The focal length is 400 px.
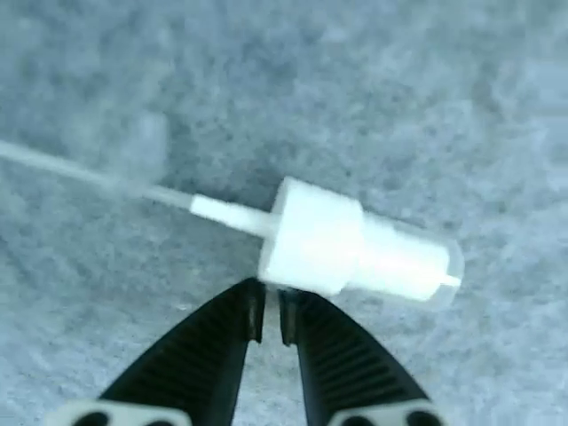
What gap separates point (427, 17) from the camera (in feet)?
0.231

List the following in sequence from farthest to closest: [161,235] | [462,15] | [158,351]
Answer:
[161,235]
[158,351]
[462,15]

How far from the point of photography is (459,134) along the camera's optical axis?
83 millimetres

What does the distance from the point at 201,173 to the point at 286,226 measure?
0.083 ft

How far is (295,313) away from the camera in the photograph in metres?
0.111

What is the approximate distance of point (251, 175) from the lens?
0.095 metres

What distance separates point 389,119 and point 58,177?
0.084 meters

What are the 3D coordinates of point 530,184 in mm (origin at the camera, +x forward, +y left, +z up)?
(87, -51, 6)

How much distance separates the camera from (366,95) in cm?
8.0

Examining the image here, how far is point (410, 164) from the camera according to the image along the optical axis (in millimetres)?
88

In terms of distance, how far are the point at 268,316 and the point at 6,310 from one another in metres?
0.101

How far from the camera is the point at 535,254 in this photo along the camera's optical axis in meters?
0.098

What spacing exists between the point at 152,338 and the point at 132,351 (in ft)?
0.047

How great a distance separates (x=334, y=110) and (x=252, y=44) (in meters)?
0.021

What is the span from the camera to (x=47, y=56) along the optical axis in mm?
84

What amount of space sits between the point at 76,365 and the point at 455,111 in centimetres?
16.9

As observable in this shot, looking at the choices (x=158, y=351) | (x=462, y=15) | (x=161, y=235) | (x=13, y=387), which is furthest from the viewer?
(x=13, y=387)

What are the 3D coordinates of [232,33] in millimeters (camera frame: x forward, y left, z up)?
(76, 12, 34)

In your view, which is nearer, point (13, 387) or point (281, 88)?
point (281, 88)

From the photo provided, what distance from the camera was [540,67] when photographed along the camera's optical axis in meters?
0.073

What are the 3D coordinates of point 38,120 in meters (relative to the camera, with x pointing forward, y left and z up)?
(0.094, 0.060, 0.022)

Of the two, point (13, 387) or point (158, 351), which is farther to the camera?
point (13, 387)
